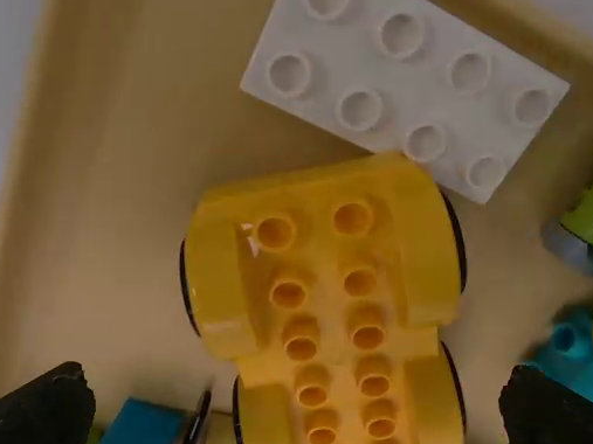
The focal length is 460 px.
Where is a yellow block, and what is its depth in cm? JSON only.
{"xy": [323, 270], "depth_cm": 10.2}
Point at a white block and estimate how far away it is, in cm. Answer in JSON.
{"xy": [357, 56], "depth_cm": 9.5}
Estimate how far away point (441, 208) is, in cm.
9.4
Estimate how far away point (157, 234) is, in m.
0.122
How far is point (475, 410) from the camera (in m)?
0.157
